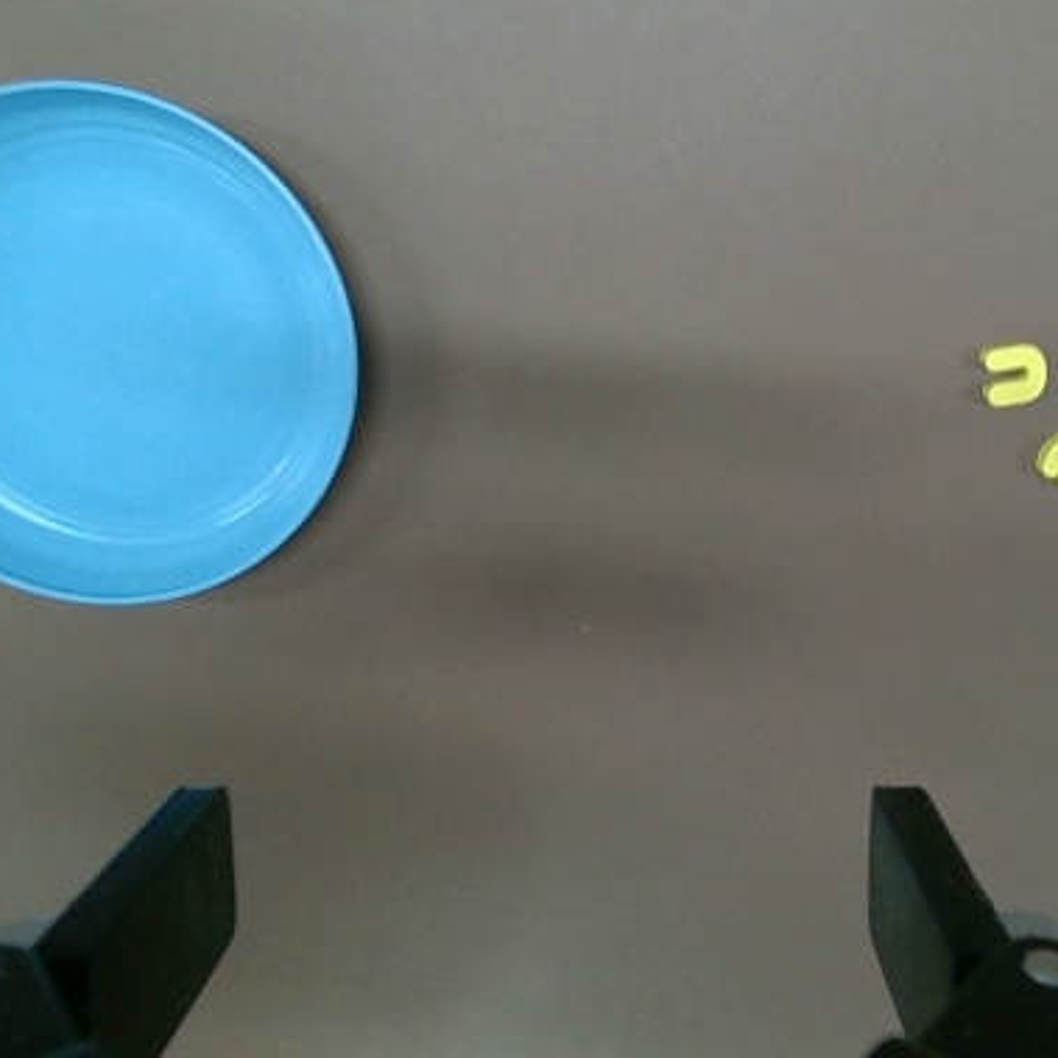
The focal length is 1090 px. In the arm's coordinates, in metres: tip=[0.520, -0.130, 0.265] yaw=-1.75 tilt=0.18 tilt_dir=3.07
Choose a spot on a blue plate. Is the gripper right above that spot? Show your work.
Blue plate: at (87, 339)
Going straight down, the gripper lands at: (582, 374)
Error right in the picture ≈ -0.192 m
Error up in the picture ≈ 0.020 m
Picture right, in the arm's axes = (cos(yaw), sin(yaw)) = (cos(-1.75), sin(-1.75)) = (-0.178, -0.984)
Picture up, in the arm's axes = (-sin(yaw), cos(yaw)) = (0.984, -0.178)
Move = error right × picture right + error up × picture up = -0.192 × (-0.178, -0.984) + 0.020 × (0.984, -0.178) = (0.054, 0.185) m
Target = tip + move = (0.520, -0.130) + (0.054, 0.185) = (0.574, 0.055) m
Length of the move = √(0.054² + 0.185²) = 0.193 m
Lined up (within 0.02 m)? 0.193 ≥ 0.02, so no
